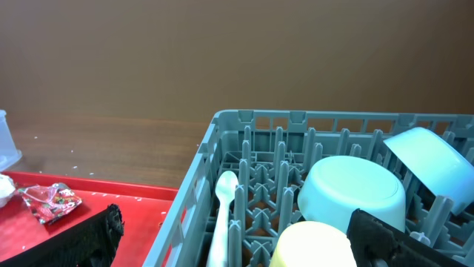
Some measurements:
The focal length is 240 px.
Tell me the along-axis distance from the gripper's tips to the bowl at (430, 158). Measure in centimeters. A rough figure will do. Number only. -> 17
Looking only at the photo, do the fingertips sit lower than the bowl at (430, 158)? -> yes
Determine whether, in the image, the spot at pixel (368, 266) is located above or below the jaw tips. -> below
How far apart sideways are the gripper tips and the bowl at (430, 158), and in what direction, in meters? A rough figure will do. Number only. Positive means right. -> +0.23
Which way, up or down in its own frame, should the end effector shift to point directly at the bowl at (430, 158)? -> down
